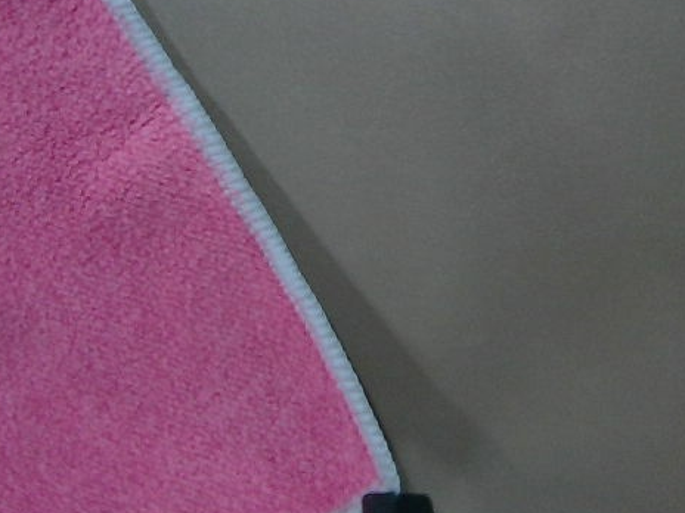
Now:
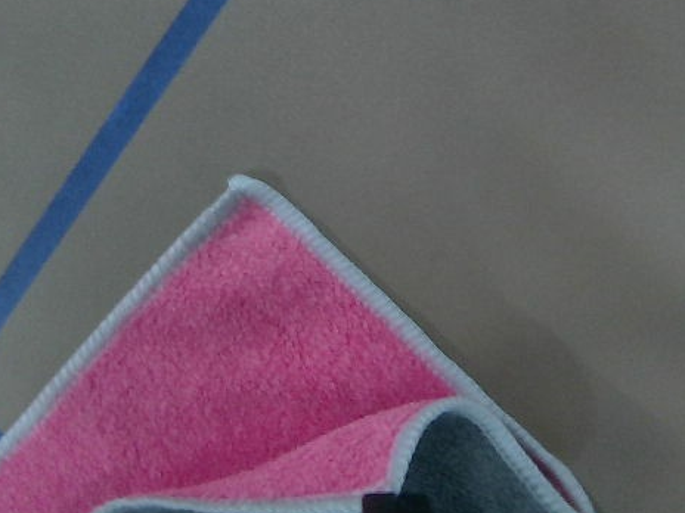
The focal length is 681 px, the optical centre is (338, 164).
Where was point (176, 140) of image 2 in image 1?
out of view
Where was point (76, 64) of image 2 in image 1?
out of view
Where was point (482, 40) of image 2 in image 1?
out of view
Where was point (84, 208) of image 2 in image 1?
out of view
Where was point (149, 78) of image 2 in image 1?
out of view
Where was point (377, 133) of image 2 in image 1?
out of view
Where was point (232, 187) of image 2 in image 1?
out of view
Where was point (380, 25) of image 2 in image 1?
out of view
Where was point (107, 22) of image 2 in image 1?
out of view
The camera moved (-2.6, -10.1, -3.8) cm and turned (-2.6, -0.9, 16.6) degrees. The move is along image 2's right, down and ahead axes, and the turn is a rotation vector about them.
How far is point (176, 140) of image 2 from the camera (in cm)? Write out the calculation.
Same point in image 1: out of view, so can't triangulate
Depth: about 21.4 cm
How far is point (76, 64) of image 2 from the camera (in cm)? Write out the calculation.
Same point in image 1: out of view, so can't triangulate
Depth: about 21.8 cm
